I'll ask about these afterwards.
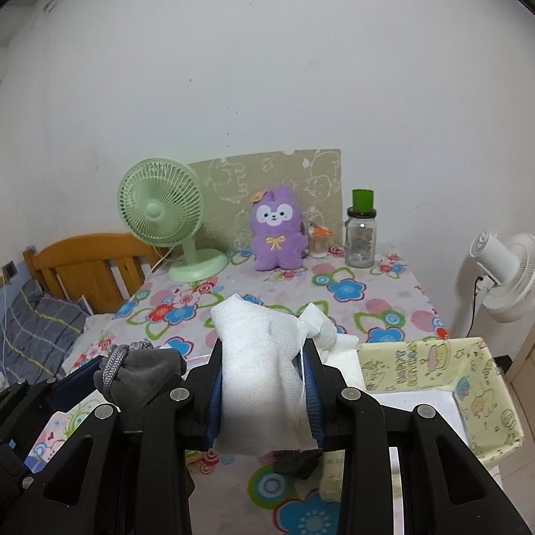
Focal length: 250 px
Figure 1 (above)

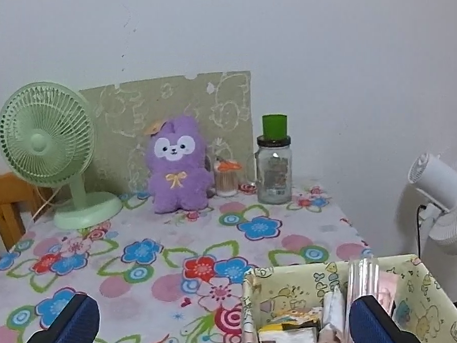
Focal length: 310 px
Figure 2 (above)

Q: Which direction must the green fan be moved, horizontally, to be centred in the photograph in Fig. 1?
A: Right
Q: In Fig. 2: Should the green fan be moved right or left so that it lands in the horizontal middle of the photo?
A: Right
